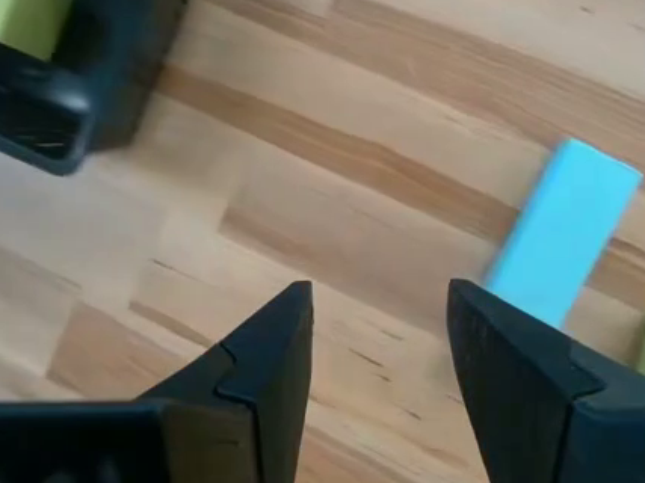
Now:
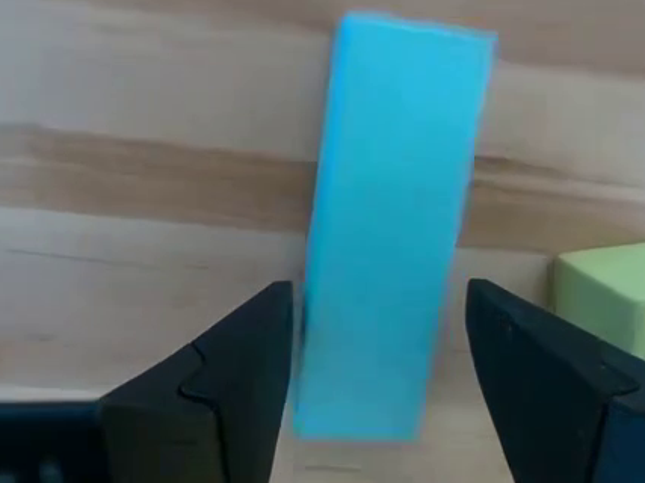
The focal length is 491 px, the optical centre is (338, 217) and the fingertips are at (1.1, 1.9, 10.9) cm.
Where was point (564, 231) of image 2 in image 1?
out of view
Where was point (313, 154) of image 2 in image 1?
[521, 206]
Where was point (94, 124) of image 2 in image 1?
[419, 157]
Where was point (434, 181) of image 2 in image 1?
[582, 239]
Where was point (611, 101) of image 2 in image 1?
out of view
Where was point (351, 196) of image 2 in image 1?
[534, 234]
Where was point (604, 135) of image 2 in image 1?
out of view
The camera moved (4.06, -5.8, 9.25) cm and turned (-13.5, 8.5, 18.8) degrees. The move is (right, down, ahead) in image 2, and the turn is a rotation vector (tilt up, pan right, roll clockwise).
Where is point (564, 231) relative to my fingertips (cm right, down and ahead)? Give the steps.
Match in image 1: out of view, so can't triangulate
Depth by eye ≈ 12.6 cm
Right of the camera = (x - centre x) * depth / focal length = (564 - 338) * 12.6 / 491 = 5.8 cm
Down from the camera = (y - centre y) * depth / focal length = (231 - 217) * 12.6 / 491 = 0.4 cm
Offset = (right, down, depth) - fingertips = (5.8, 0.4, 12.6) - (1.1, 1.9, 10.9) = (4.7, -1.5, 1.7) cm
Between the fingers? no
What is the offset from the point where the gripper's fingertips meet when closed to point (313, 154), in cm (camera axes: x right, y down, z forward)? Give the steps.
Match in image 1: (521, 206)
Lens distortion: small
Without the rotation = (521, 206) rotated by (13.5, -8.5, -18.8) degrees = (417, 44)
Shift in y = 44 - 154 = -110 px
Pixels from centre = 44 - 217 = -173 px
Depth = (focal length * move down - pixels from centre * move ahead) / shift = (491 * (-5.8) - (-173) * 9.25) / (-110) = (-2847.8 - (-1600.25)) / (-110) = -1247.55 / (-110) = 11.3 cm
Right of the camera = (x - centre x) * depth / focal length = (313 - 338) * 11.3 / 491 = -0.6 cm
Down from the camera = (y - centre y) * depth / focal length = (154 - 217) * 11.3 / 491 = -1.4 cm
Offset = (right, down, depth) - fingertips = (-0.6, -1.4, 11.3) - (1.1, 1.9, 10.9) = (-1.7, -3.3, 0.4) cm
Between the fingers? no
